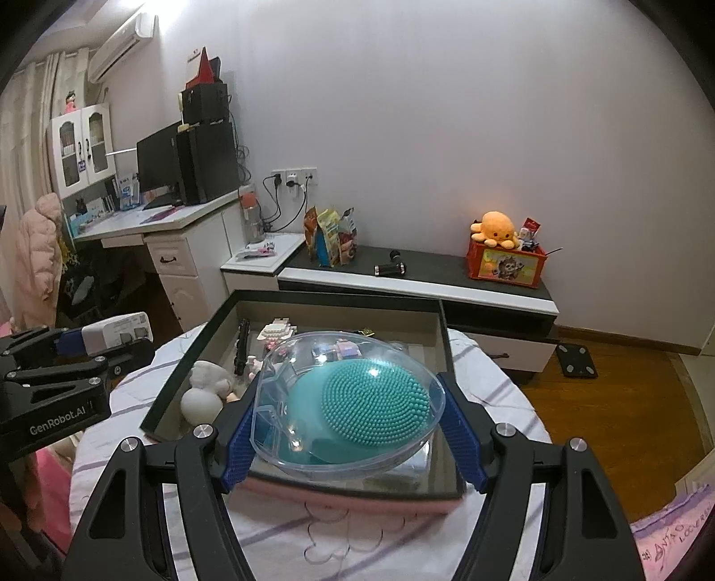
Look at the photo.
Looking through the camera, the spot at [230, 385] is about 25.7 cm away.
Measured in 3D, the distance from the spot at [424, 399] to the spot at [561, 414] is 128.3 cm.
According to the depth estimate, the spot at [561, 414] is 88.7 cm from the camera.
